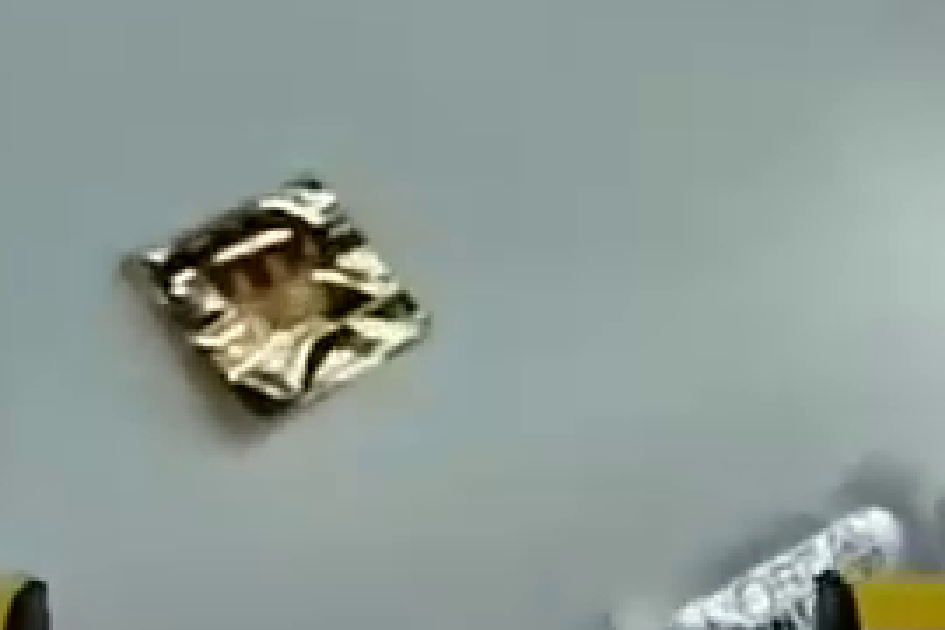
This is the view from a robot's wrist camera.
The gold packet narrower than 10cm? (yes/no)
Yes

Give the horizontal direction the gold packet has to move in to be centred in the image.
right

